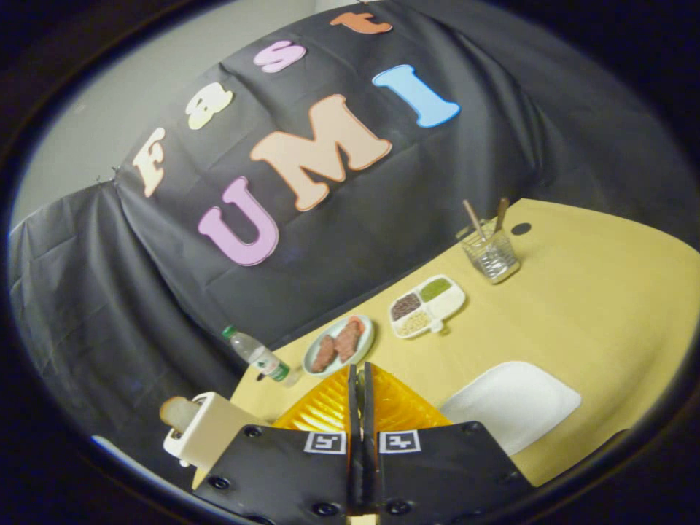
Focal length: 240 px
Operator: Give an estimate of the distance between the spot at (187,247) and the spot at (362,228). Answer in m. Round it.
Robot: The spot at (362,228) lies at a distance from the spot at (187,247) of about 0.76 m.
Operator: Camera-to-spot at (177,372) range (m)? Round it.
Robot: The spot at (177,372) is at a depth of 0.71 m.
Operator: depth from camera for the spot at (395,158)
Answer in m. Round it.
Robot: The image puts the spot at (395,158) at a depth of 0.70 m.
